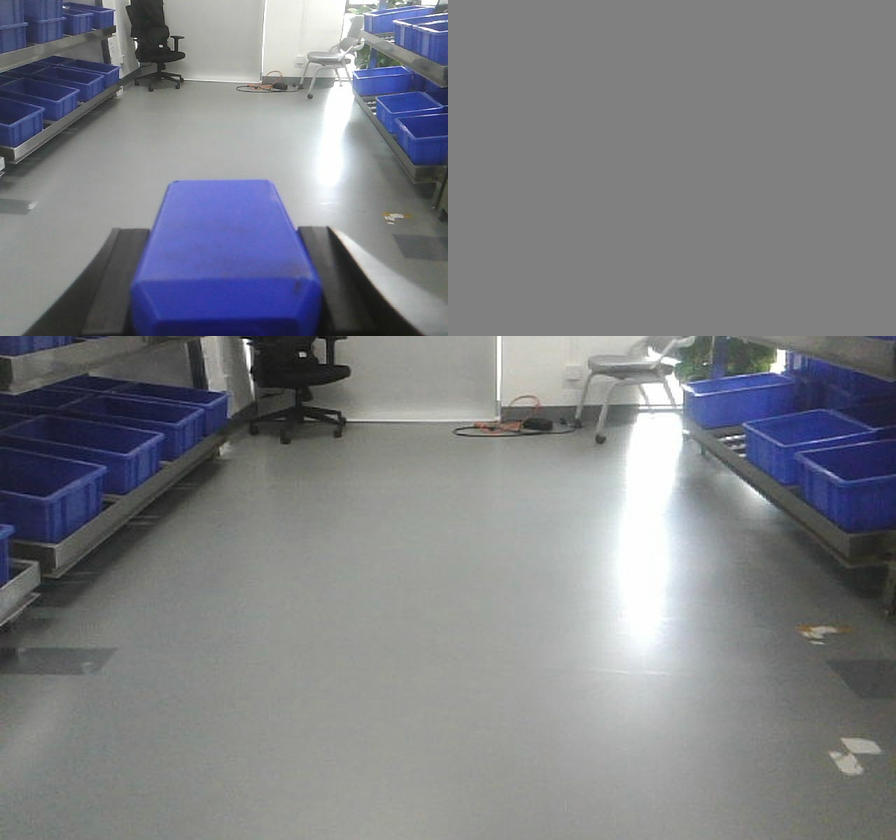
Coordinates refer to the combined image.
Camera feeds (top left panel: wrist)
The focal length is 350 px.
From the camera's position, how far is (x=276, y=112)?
132.02 inches

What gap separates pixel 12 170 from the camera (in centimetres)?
231.5

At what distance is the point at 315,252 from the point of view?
0.109m

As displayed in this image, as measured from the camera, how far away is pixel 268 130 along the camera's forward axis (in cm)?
297.1

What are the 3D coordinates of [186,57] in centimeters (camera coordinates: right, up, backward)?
(-47.5, 125.9, -444.2)

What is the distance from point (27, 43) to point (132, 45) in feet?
6.914

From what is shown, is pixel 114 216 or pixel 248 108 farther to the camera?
pixel 248 108

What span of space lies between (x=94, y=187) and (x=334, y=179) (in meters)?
1.484

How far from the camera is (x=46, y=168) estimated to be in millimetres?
2342

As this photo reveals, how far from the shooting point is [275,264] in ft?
0.273

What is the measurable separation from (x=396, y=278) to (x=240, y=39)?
4.412m

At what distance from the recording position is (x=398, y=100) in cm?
254.6

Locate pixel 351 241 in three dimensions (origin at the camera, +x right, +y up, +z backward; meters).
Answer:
(0.039, -0.026, -0.106)

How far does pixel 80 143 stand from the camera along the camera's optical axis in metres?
2.705

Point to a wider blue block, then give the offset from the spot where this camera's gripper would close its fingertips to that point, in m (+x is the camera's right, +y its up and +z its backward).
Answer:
(222, 210), offset (0.000, 0.013, 0.013)

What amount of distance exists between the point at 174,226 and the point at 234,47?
441.5cm

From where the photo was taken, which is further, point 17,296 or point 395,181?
point 395,181

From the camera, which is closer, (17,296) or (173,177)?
(17,296)
